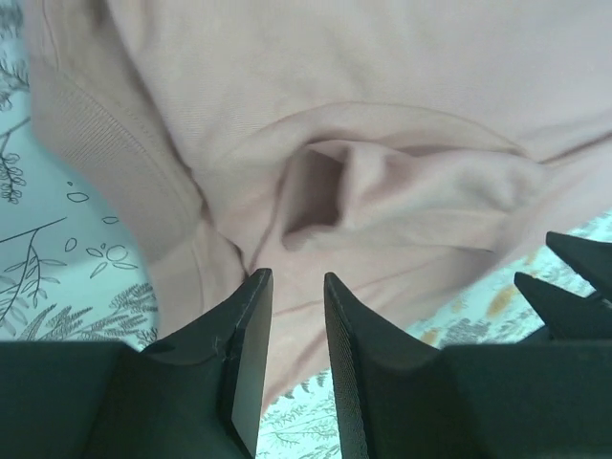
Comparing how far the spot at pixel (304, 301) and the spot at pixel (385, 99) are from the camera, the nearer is the spot at pixel (385, 99).
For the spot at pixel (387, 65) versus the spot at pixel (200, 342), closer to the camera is the spot at pixel (200, 342).
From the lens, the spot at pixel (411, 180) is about 19.4 centimeters away.
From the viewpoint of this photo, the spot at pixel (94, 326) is 16.9 centimeters away.
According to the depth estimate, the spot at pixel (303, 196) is 18.9 centimeters from the camera.
